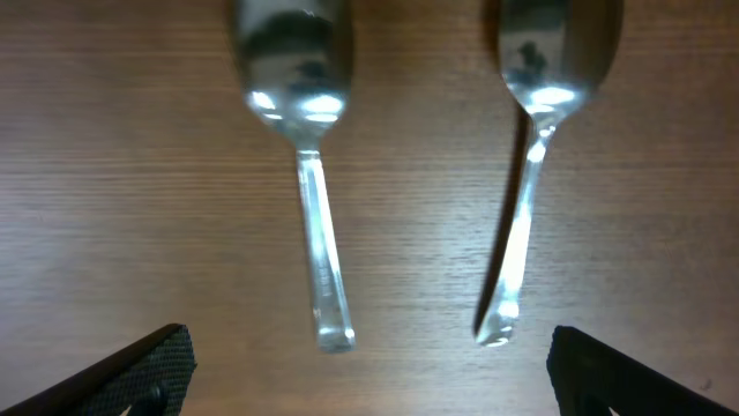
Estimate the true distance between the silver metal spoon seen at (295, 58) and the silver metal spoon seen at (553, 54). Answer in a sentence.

They're about 93 millimetres apart.

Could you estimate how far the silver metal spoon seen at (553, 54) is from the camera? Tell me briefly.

Depth: 134 millimetres.

